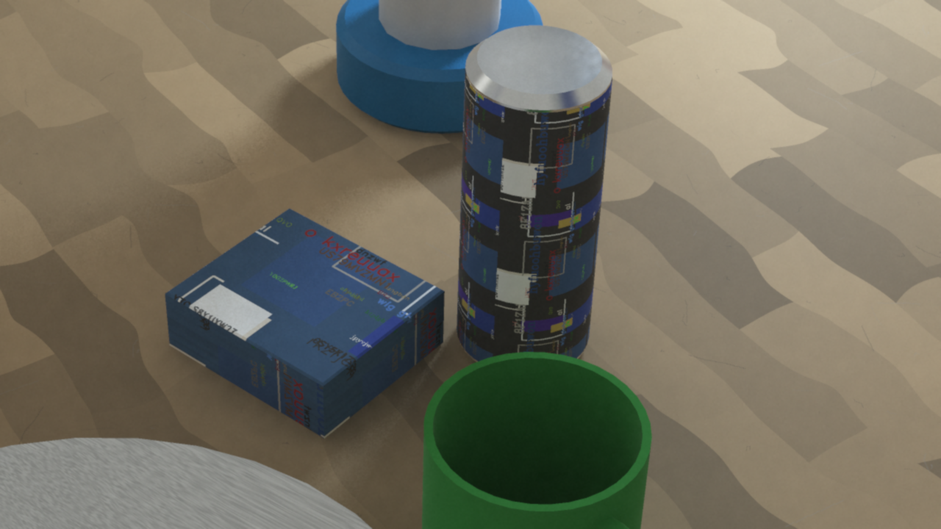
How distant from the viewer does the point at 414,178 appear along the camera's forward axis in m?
0.857

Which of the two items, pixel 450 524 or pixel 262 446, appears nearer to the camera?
pixel 450 524

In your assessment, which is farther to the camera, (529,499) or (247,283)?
(247,283)

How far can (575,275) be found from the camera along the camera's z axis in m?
0.728

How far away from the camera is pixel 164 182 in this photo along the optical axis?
849mm

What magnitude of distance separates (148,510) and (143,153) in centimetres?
23.3

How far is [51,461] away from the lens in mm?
687

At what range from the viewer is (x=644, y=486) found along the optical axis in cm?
62.5

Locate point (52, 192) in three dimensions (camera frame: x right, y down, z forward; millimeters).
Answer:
(-182, -32, 842)

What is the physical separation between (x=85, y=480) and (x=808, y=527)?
0.854ft

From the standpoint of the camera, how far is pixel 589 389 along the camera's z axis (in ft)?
2.141

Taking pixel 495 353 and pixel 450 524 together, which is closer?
pixel 450 524

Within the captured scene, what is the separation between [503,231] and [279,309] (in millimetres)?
96

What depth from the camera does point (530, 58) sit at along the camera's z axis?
691 mm

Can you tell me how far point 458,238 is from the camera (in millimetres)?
825

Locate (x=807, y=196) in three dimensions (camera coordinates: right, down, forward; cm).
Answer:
(15.0, -3.0, 85.5)

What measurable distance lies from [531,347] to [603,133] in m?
0.095
